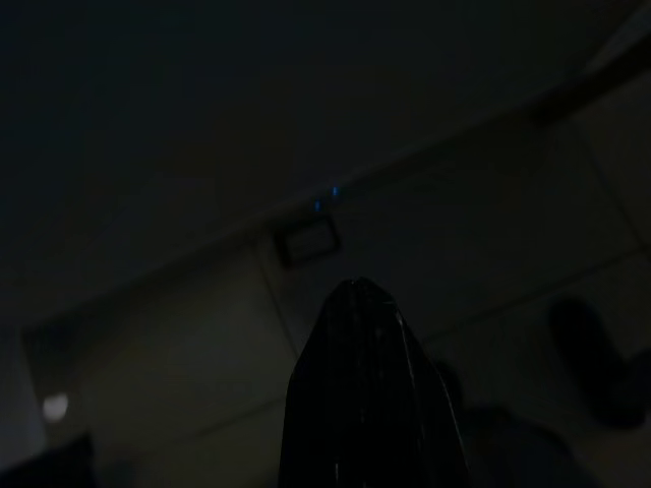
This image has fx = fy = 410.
Distance from camera to pixel (x=554, y=303): does it exceed 50 in? Reply YES or NO. NO.
Measure pixel (x=602, y=71) to pixel (x=350, y=179), straight line. Answer in inches. Reply in plain English. My estimate is 14.4 in.
40 in: is pixel (x=223, y=412) farther than that from the camera? Reply YES or NO. NO.
